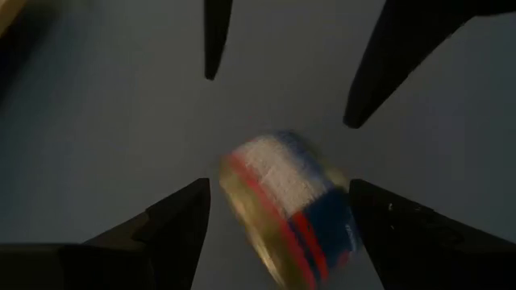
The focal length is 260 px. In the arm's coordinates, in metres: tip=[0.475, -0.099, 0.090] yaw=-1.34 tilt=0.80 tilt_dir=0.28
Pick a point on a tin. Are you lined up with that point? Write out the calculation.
Tin: at (286, 210)
Spot straight below the gripper: (283, 193)
Offset right in the image ≈ 0.000 m
Offset up in the image ≈ -0.007 m
Image right, in the arm's axes = (cos(yaw), sin(yaw)) = (cos(-1.34), sin(-1.34)) = (0.229, -0.973)
Image up, in the arm's axes = (-sin(yaw), cos(yaw)) = (0.973, 0.229)
Move = offset right × image right + offset up × image up = 0.000 × (0.229, -0.973) + (-0.007) × (0.973, 0.229) = (-0.007, -0.002) m
Target = tip + move = (0.475, -0.099) + (-0.007, -0.002) = (0.468, -0.101) m
Distance to move = √((-0.007)² + (-0.002)²) = 0.007 m
Lined up (within 0.02 m)? 0.007 < 0.02, so yes
